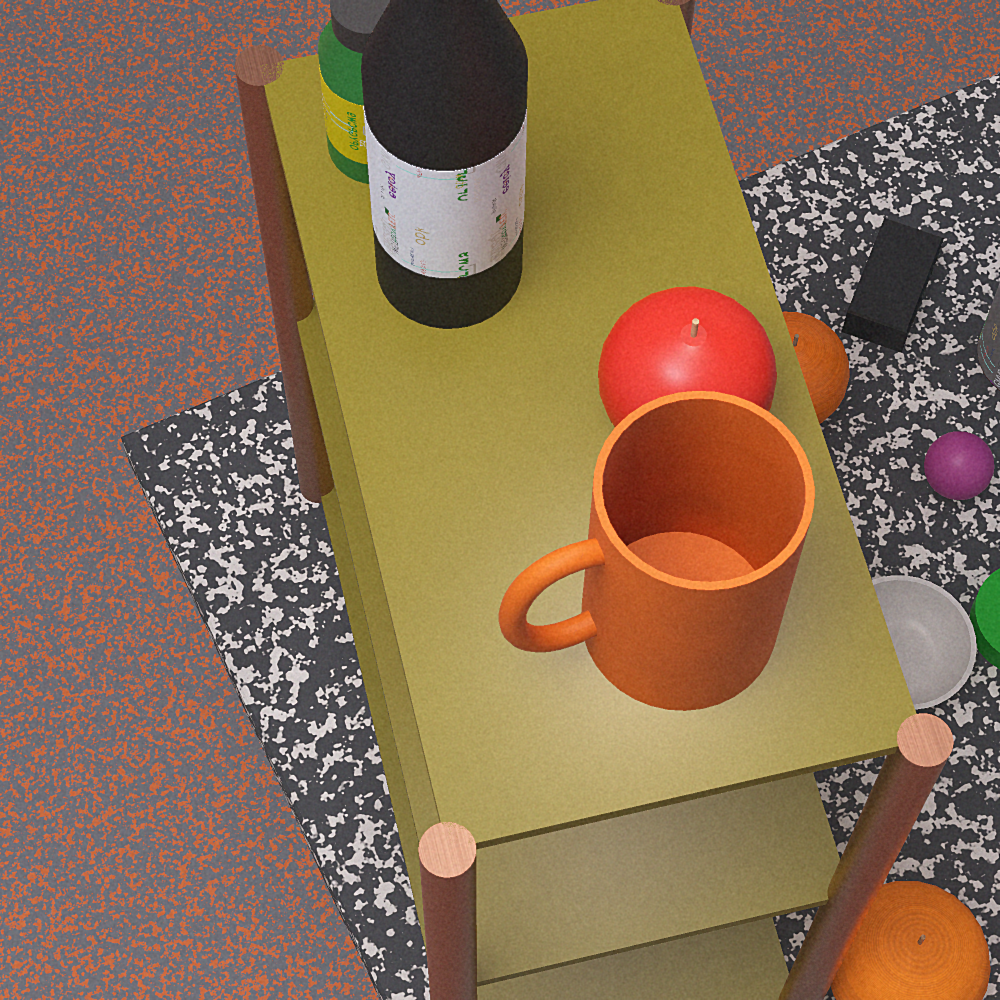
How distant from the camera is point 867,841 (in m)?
0.993

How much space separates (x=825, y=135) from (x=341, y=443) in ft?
4.763

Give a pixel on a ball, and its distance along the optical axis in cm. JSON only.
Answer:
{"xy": [959, 465], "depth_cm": 137.3}

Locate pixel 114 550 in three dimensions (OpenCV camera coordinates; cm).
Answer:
(-36.9, 4.8, 231.7)

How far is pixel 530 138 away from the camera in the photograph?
3.345 ft

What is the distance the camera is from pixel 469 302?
0.963 m

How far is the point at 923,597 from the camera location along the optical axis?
1.361 meters

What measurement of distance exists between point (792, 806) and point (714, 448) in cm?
28.9

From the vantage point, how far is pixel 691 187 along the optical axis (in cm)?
101.0

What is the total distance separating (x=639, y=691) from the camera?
0.902 meters

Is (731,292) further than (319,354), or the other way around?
(319,354)

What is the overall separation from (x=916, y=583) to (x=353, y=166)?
0.497 metres

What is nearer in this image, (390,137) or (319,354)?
(390,137)

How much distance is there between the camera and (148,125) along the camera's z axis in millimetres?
2528

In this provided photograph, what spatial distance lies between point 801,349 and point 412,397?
1.506 ft

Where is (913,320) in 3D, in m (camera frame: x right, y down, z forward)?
(0.247, -0.107, 1.448)

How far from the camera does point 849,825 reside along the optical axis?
132.0 cm

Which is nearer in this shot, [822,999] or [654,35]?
[654,35]
